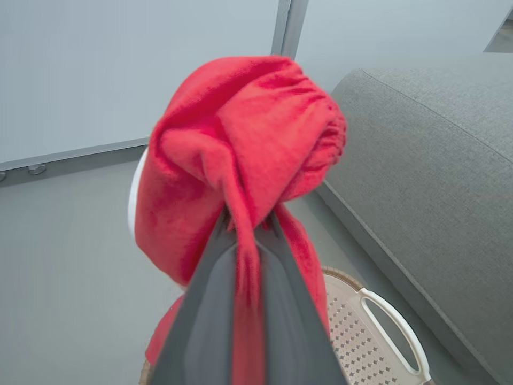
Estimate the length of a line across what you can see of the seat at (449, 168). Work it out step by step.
Actual size: about 47.9 cm
Endpoints: (449, 58), (449, 351)
Size in pixels = 351 - 58 = 293 px
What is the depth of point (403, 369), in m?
0.300
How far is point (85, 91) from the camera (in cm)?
51.8
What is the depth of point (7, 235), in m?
0.511
